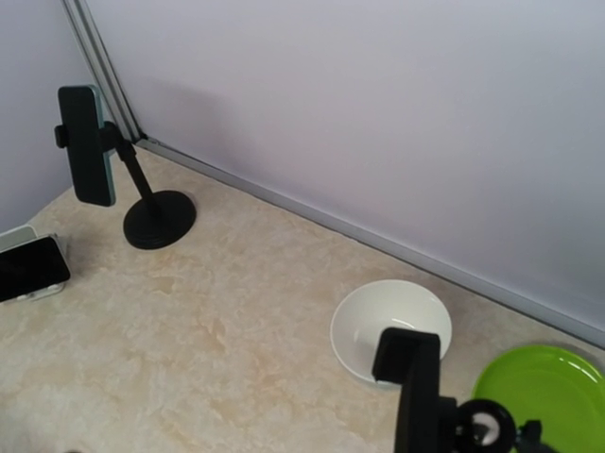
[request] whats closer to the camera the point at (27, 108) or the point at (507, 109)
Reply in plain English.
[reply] The point at (507, 109), it seems.
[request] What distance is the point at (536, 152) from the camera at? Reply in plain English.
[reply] Close to 416 mm.
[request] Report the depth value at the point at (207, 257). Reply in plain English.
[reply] That's 653 mm.
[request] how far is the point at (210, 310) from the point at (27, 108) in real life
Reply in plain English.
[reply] Just about 496 mm.
